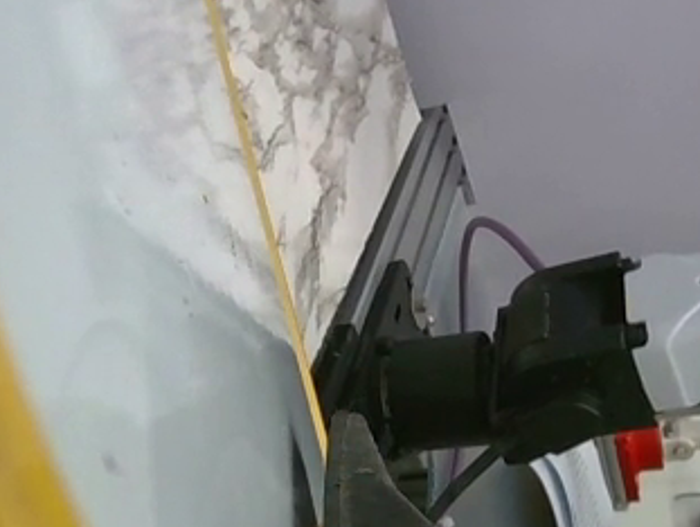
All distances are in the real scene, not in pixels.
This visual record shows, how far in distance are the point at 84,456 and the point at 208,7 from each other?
21.1 cm

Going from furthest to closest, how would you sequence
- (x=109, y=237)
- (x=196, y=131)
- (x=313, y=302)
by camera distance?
(x=313, y=302) → (x=196, y=131) → (x=109, y=237)

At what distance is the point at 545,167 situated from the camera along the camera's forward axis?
0.731m

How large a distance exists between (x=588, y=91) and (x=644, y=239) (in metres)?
0.141

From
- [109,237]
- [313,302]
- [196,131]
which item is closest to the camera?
[109,237]

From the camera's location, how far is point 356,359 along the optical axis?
1.553 ft

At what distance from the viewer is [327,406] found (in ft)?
1.415

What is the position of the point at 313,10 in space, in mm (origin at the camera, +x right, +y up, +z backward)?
(-20, 142, -506)

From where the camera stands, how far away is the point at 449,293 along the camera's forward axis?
0.678 m

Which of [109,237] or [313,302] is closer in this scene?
[109,237]

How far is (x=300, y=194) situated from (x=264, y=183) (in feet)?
0.133

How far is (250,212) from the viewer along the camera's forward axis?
15.49 inches

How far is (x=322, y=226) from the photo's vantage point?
0.471 m

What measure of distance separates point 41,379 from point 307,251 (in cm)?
21.3

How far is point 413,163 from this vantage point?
64.5 centimetres

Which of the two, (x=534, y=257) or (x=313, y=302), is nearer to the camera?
(x=313, y=302)

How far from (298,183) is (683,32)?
359 millimetres

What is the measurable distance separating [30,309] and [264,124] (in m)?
0.194

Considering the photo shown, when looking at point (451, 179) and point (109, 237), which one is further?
point (451, 179)

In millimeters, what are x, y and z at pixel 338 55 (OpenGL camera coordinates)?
(-7, 123, -536)

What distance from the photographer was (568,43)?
672 millimetres

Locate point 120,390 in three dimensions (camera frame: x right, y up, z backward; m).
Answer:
(-0.074, -0.041, -0.282)

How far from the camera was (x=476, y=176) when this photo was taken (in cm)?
74.9
